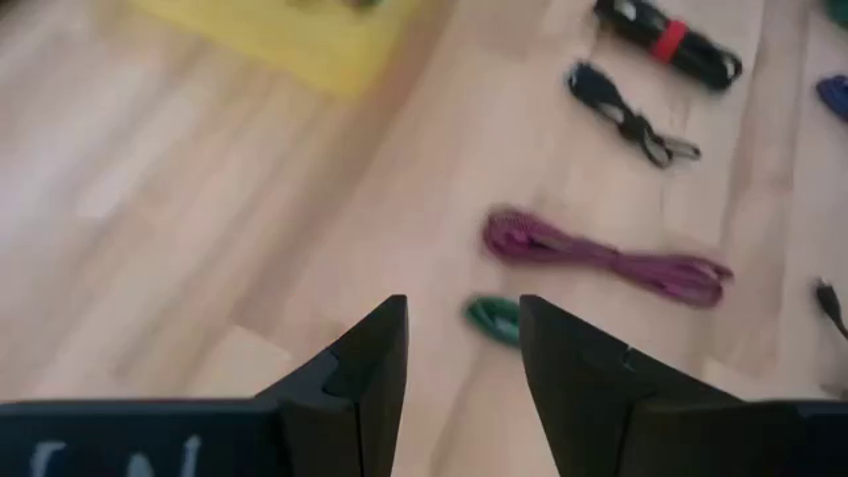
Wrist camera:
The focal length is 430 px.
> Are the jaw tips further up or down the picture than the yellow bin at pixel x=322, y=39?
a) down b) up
a
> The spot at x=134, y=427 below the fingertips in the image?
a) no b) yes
b
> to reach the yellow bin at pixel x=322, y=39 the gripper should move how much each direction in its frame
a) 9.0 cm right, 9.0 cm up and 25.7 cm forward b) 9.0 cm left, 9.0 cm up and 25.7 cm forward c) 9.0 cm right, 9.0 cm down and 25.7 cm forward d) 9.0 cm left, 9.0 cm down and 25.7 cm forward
b
